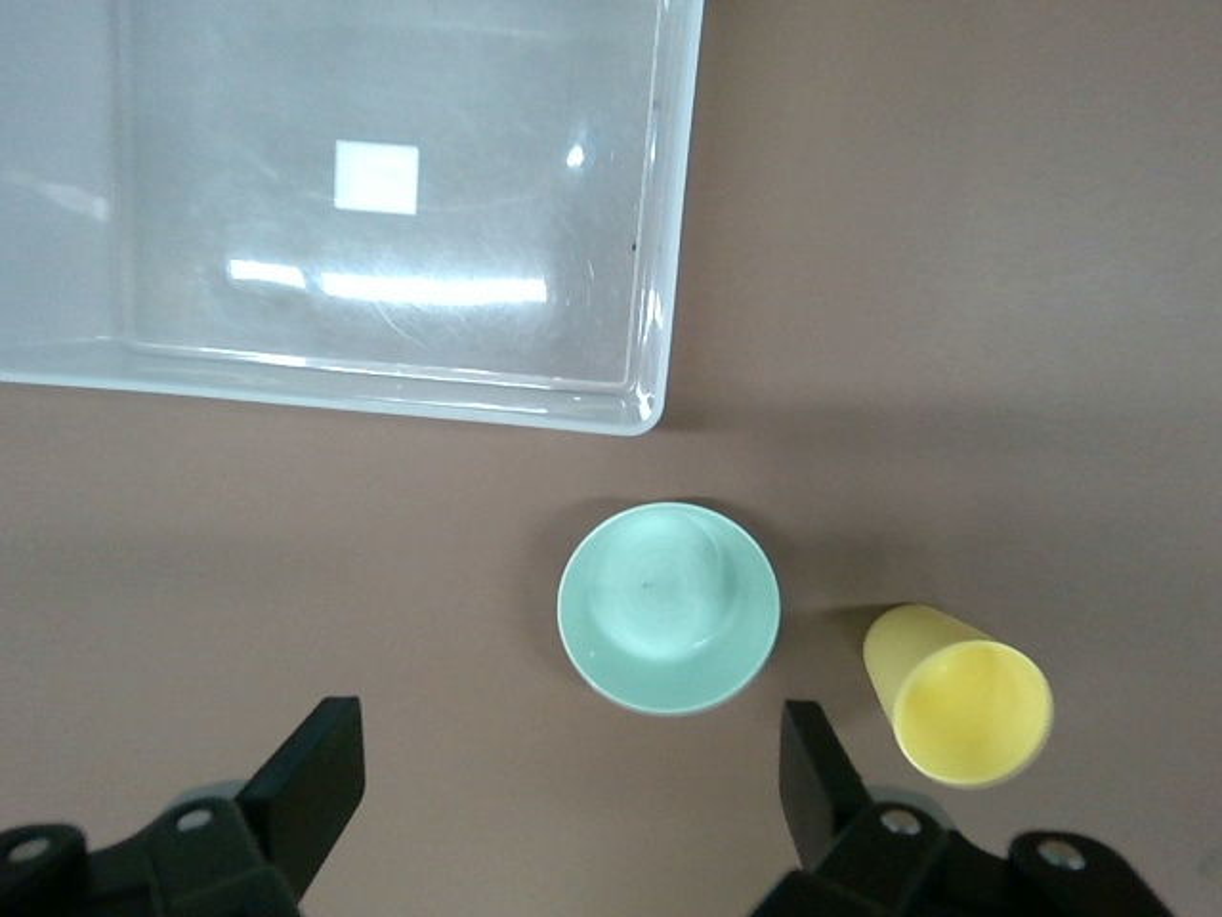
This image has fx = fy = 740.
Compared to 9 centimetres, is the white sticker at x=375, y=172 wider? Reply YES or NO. NO
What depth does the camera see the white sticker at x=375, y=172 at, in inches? Roughly 16.0 inches from the viewpoint.
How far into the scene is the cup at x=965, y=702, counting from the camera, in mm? 413 millimetres or so.
